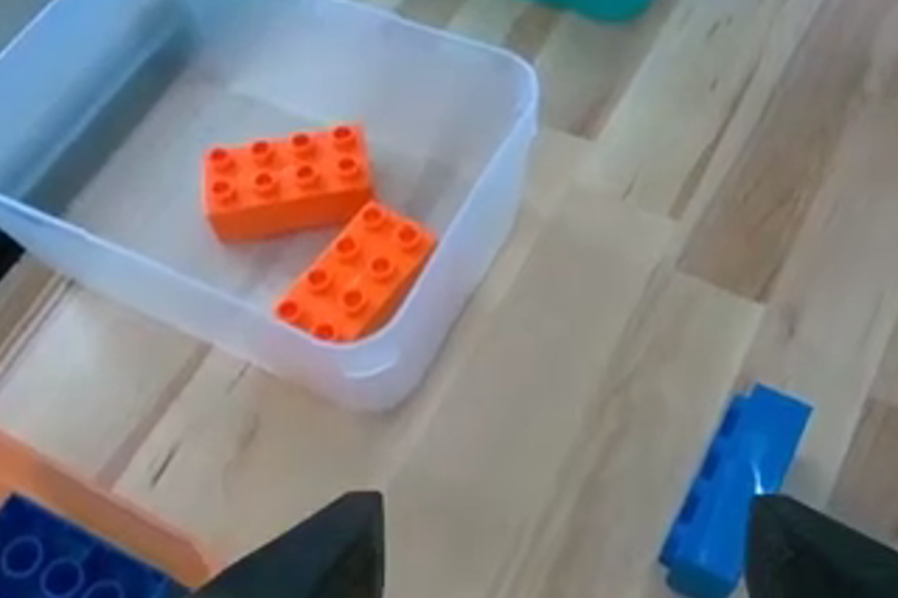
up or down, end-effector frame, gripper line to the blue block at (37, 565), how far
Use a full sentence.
For the arm to point straight at the blue block at (37, 565), its up/down shift in the gripper's own frame is 3.8 inches down.

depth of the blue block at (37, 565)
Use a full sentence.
The blue block at (37, 565) appears at a camera distance of 11.1 inches.

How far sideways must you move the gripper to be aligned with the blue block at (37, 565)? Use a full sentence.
Relative to the jaws, the side-to-side position of the blue block at (37, 565) is 6.1 inches left.

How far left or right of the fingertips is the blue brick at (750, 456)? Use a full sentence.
Measured left/right from the fingertips, the blue brick at (750, 456) sits 2.6 inches right.

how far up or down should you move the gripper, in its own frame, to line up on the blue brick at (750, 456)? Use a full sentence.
The gripper's vertical error to the blue brick at (750, 456), expressed in its own frame, is 2.4 inches down.

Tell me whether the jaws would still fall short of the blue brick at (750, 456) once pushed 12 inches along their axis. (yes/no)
no

